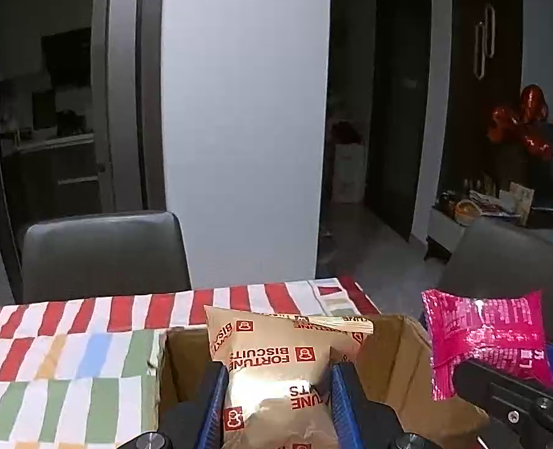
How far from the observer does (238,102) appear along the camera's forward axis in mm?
1290

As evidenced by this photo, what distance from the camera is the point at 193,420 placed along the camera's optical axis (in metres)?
0.082

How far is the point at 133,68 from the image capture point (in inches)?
49.35

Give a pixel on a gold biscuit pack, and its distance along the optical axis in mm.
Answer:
(277, 394), 100 mm

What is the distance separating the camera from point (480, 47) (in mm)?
2018

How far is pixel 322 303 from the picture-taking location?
0.633 meters

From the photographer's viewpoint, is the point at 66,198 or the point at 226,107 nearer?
the point at 226,107

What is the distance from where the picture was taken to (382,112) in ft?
10.669

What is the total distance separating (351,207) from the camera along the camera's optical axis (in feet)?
11.826

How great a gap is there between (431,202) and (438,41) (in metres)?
1.163

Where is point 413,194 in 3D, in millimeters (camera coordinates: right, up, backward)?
(1053, 254, -2776)

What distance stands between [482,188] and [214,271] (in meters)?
1.985

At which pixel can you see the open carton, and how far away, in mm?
[397,381], 347 mm

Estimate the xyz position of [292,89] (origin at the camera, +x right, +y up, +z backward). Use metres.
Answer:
(0.056, 0.494, -1.312)

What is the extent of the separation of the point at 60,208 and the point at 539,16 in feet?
14.253

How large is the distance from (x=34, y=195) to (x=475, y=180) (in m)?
3.684

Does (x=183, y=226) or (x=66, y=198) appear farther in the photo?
(x=66, y=198)

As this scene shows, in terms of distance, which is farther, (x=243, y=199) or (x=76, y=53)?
(x=76, y=53)

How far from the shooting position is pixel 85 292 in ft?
2.294
